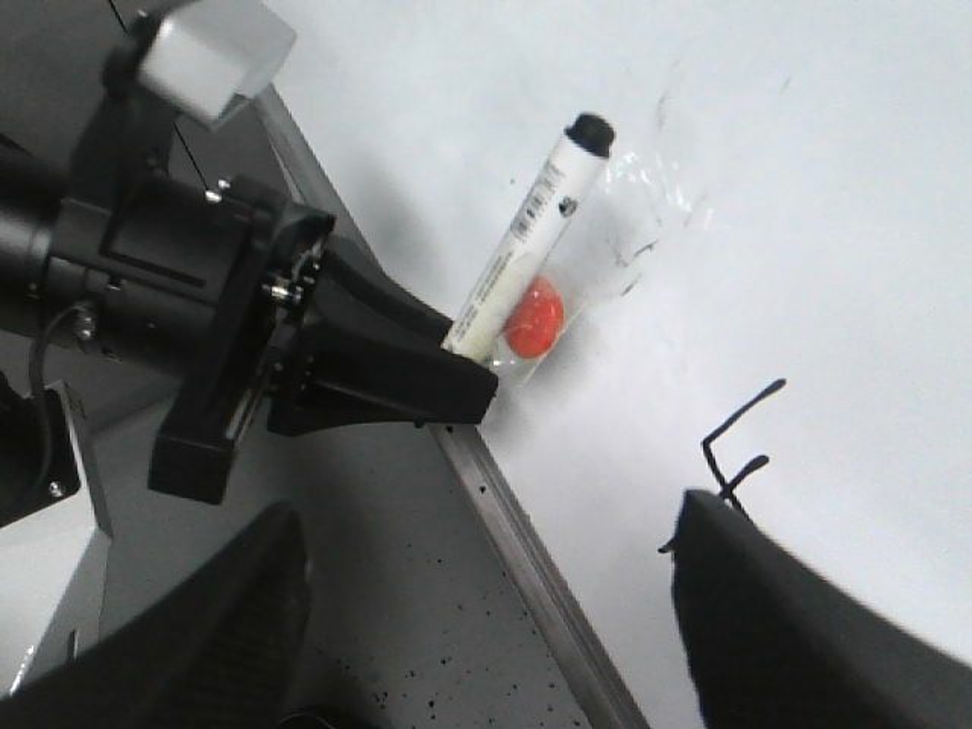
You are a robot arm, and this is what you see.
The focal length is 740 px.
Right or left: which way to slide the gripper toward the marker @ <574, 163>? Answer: Right
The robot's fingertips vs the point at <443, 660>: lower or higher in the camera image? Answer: Higher
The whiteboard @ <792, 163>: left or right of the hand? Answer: Right
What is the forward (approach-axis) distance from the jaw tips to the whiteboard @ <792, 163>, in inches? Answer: 5.7 inches
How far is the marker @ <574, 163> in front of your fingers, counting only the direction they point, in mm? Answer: 126 millimetres
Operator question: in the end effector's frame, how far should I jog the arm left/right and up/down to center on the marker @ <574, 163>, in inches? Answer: Right by 1.0 inches; up by 1.8 inches
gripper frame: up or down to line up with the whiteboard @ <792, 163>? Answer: Up
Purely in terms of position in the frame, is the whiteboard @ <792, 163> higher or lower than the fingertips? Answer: Higher
